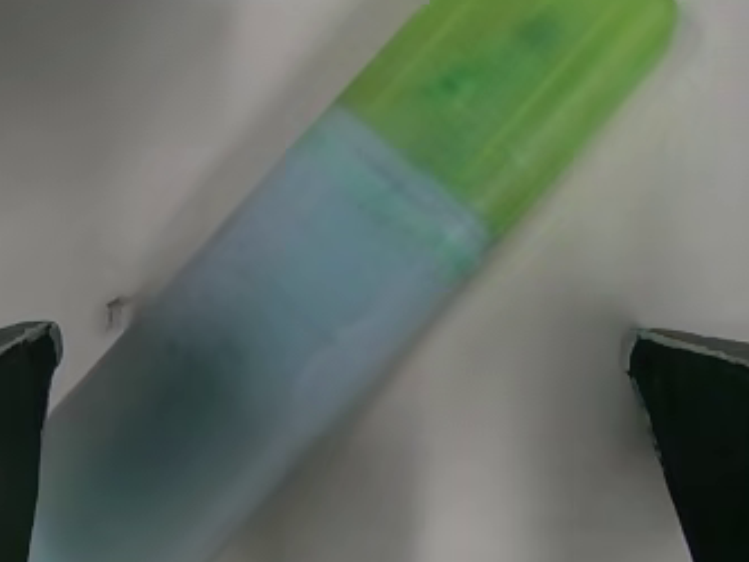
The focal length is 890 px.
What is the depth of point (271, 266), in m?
0.10
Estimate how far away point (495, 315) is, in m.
0.11
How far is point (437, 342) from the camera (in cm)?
11.5
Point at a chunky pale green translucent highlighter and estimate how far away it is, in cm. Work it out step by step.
Position in the image: (289, 318)
Edges: (212, 239), (373, 386)
Span in pixels = sqrt((373 - 212)^2 + (386 - 239)^2) = 218 px
True span: about 2.6 cm
Distance from the camera = focal length * true span / span in pixels = 890 * 2.6 / 218 = 10.6 cm
